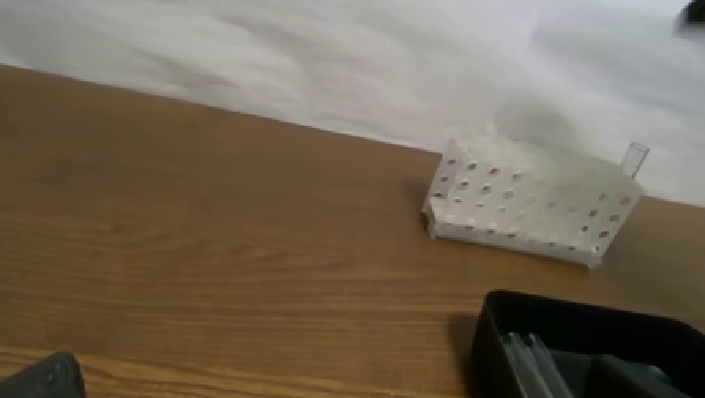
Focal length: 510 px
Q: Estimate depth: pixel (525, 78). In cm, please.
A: 63.1
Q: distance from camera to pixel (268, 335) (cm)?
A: 33.1
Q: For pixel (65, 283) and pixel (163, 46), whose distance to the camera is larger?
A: pixel (163, 46)
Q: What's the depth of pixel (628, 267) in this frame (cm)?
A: 54.8
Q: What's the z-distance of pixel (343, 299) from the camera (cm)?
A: 38.2
